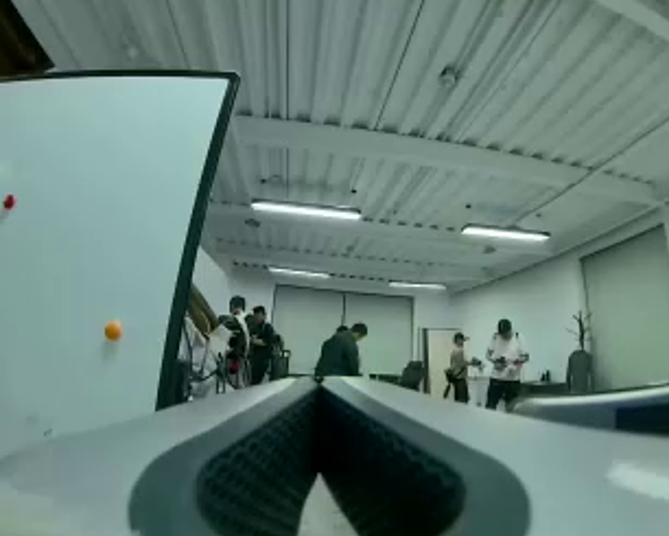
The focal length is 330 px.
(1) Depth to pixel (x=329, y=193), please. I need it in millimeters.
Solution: Depth: 3436 millimeters.
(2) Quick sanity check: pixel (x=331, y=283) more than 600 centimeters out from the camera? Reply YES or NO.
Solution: NO.
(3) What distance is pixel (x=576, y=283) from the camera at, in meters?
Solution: Looks like 4.011 meters.
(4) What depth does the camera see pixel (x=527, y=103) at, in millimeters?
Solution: Approximately 2016 millimeters.
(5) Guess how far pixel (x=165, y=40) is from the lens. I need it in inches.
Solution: It's 63.3 inches away.
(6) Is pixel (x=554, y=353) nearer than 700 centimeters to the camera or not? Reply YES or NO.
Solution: YES.
